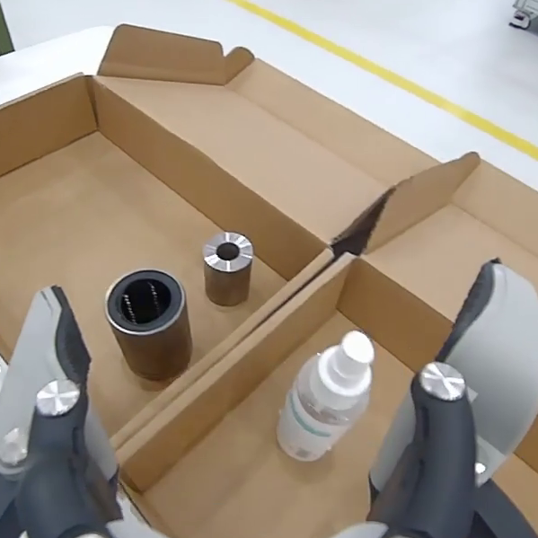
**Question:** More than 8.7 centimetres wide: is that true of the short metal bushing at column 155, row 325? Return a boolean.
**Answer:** False

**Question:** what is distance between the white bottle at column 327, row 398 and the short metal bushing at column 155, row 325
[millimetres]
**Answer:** approx 117 millimetres

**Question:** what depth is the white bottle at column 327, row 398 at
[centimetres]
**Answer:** Approximately 20.8 centimetres.

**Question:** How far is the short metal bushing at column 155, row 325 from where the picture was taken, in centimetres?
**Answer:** It's 26.8 centimetres away.

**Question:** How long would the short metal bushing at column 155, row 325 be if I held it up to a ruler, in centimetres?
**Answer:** 7.9 centimetres.

